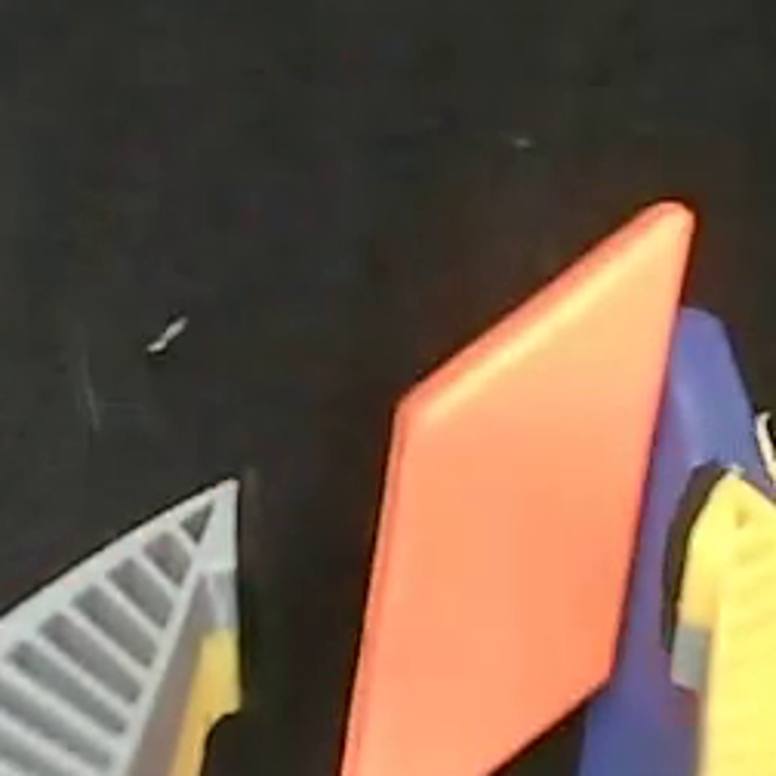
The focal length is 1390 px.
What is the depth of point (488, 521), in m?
0.138
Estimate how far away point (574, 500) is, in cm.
13.9
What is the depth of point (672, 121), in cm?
14.7
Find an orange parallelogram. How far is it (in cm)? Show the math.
Pixel: (525, 441)
Endpoints: (380, 514), (626, 560)
Apparent size = sqrt((626 - 380)^2 + (560 - 514)^2) = 250 px
Actual size ≈ 2.6 cm
Distance from the camera = focal length * actual size / apparent size = 1390 * 2.6 / 250 = 14.5 cm
